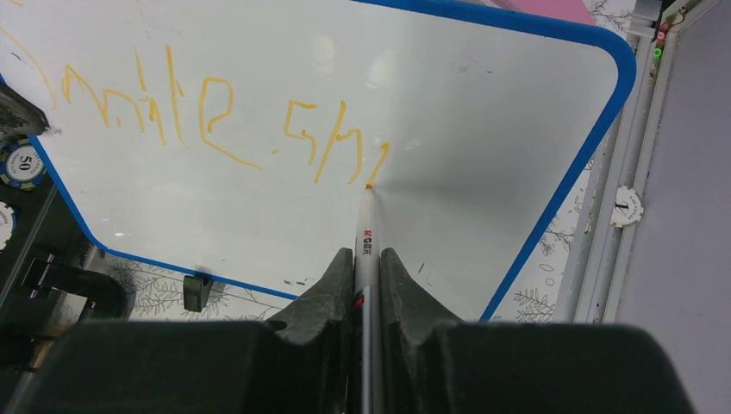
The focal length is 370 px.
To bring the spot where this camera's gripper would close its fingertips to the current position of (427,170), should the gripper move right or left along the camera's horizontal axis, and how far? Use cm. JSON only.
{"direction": "right", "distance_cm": 2.9}

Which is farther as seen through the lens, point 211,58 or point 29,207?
point 29,207

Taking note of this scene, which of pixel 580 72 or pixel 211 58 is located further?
pixel 211 58

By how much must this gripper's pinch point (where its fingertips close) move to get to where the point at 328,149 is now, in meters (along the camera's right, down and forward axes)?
(-0.020, -0.049, 0.036)

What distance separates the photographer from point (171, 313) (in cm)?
30.6

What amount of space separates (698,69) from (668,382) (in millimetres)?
428

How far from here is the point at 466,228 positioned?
0.662 ft

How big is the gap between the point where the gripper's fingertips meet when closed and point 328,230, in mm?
79

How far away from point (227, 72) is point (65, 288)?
0.230 m

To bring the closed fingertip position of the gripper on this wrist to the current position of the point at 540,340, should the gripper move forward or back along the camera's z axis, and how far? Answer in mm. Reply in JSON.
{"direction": "back", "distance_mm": 116}

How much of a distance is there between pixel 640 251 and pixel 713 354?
4.25 inches

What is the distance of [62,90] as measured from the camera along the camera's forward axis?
7.59 inches

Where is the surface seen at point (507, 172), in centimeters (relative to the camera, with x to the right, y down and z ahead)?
(6.5, -1.8, 17.4)

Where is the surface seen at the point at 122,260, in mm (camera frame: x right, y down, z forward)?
(-210, 41, 315)

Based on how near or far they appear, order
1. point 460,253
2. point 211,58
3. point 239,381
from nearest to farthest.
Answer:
point 239,381
point 211,58
point 460,253

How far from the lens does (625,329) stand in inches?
1.33

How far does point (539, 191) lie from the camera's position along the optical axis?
0.582ft

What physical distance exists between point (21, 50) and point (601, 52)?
0.260 meters

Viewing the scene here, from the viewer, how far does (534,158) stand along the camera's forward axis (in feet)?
0.546

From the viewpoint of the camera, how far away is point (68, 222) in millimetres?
289

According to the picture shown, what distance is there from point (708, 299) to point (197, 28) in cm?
35.7

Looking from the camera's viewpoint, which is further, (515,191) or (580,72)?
(515,191)

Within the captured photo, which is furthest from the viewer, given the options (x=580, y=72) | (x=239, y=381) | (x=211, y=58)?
(x=211, y=58)

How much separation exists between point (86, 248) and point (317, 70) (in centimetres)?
28.4

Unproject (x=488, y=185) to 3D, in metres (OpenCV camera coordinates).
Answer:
(0.058, -0.012, 0.181)

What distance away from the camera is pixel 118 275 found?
31.3 centimetres

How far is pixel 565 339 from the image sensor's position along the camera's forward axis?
1.30 inches
